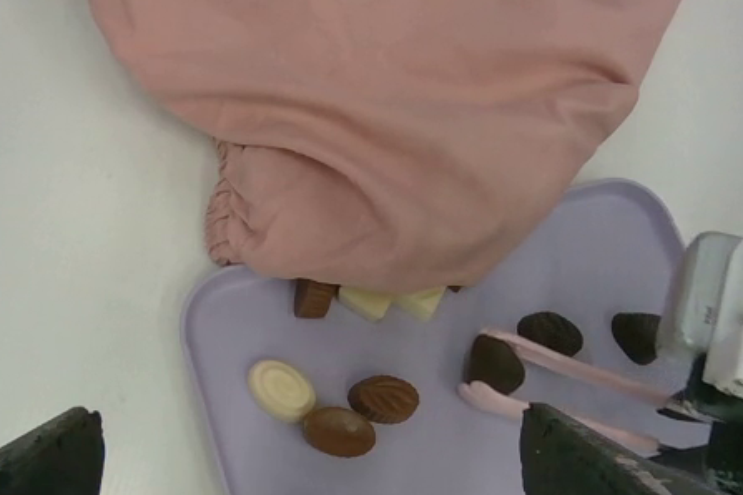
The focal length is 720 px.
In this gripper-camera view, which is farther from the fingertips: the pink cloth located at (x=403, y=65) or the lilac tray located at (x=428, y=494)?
pink cloth
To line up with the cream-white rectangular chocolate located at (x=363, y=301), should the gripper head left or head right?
right
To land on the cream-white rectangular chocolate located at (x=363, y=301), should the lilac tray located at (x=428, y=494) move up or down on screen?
up
